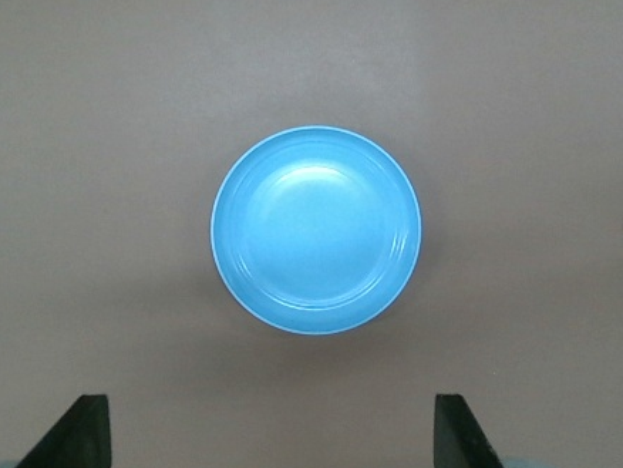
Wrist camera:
Measure how far the blue plate seen at x=316, y=229 and point x=303, y=2 are from each other. Roughly is fine. approximately 219 mm
What depth would a depth sensor at the camera report for point x=303, y=2? Roughly is fine. approximately 513 mm
What's the distance to point x=458, y=448 from the camera position? Roughly is fine. approximately 126 mm
What's the camera's distance to the blue plate seen at x=316, y=229? Roughly is fine. approximately 538 mm
